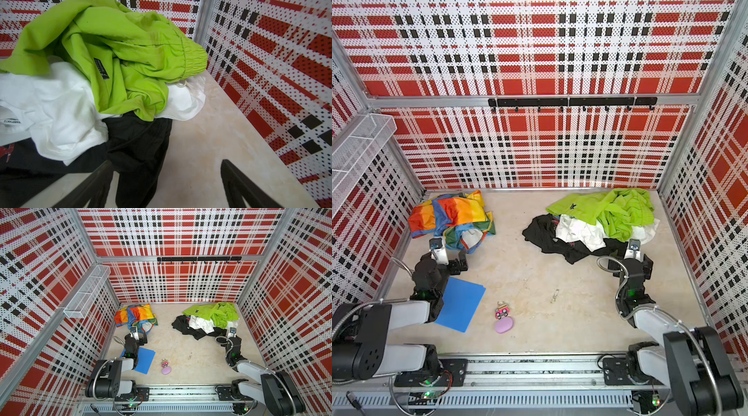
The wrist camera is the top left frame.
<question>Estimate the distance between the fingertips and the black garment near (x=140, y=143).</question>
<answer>9.4 centimeters from the fingertips.</answer>
